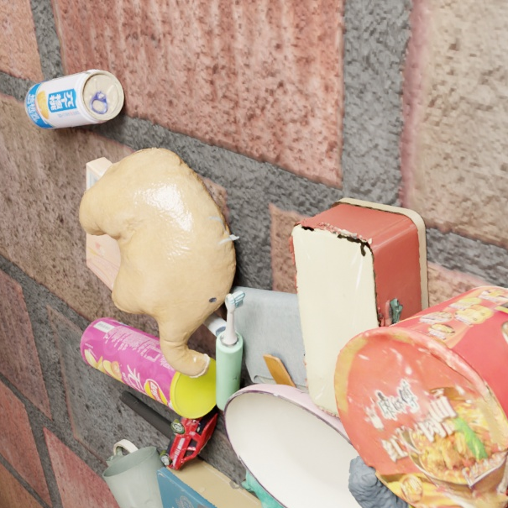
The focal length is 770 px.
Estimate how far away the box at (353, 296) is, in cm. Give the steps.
Edges: (313, 217), (336, 414)
Real span across the line of sight ≈ 15.3 cm
Apparent span = √((336 − 313)² + (414 − 217)²) = 198 px
Depth = focal length × real span ÷ apparent span = 770 × 15.3 ÷ 198 = 59.5 cm
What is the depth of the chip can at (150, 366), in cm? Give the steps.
Edges: (80, 340), (215, 395)
Real span across the line of sight ≈ 17.5 cm
Apparent span = √((215 − 80)² + (395 − 340)²) = 146 px
Depth = focal length × real span ÷ apparent span = 770 × 17.5 ÷ 146 = 92.3 cm
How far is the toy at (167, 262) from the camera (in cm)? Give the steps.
Edges: (107, 169), (207, 369)
Real span across the line of sight ≈ 21.6 cm
Apparent span = √((207 − 107)² + (369 − 169)²) = 224 px
Depth = focal length × real span ÷ apparent span = 770 × 21.6 ÷ 224 = 74.2 cm
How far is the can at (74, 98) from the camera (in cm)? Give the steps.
Edges: (26, 112), (123, 90)
Real span across the line of sight ≈ 10.7 cm
Apparent span = √((123 − 26)² + (112 − 90)²) = 99 px
Depth = focal length × real span ÷ apparent span = 770 × 10.7 ÷ 99 = 83.2 cm
